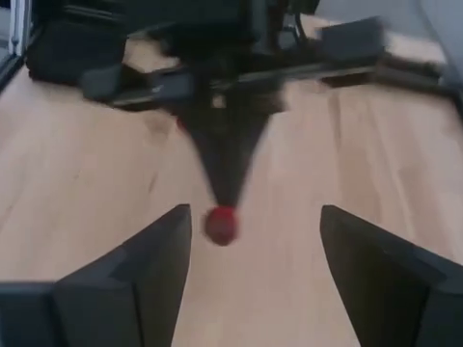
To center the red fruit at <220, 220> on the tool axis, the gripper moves 1.1 centimeters to the left and 2.7 centimeters down.
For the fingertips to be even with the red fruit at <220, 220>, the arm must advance 5.3 centimeters.
